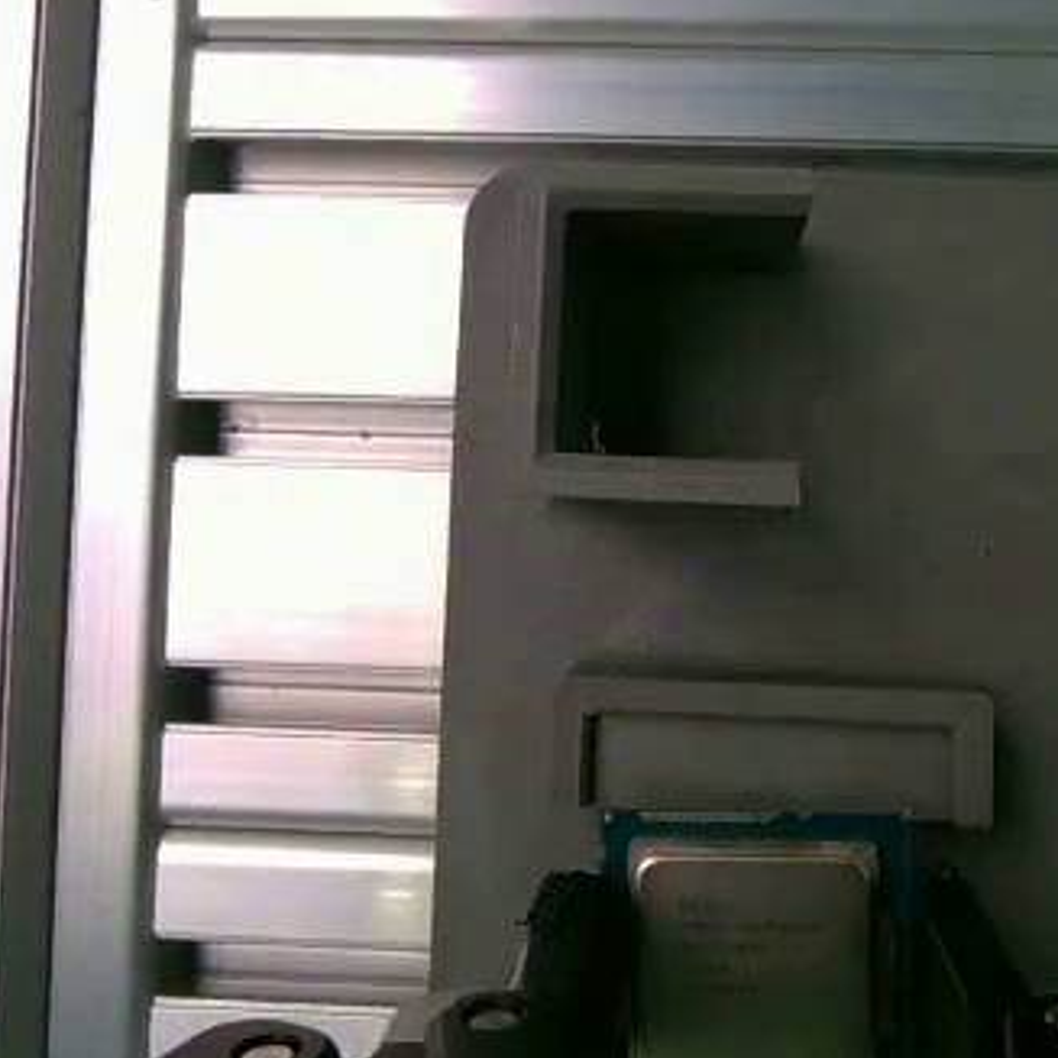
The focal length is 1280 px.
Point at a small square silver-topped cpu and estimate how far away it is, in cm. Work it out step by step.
Location: (758, 933)
Endpoints: (635, 977), (875, 977)
Span in pixels = 875 - 635 = 240 px
Real span ≈ 2.7 cm
Distance = focal length * real span / span in pixels = 1280 * 2.7 / 240 = 14.4 cm
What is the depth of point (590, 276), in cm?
16.8
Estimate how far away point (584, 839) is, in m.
0.177
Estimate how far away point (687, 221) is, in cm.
15.4
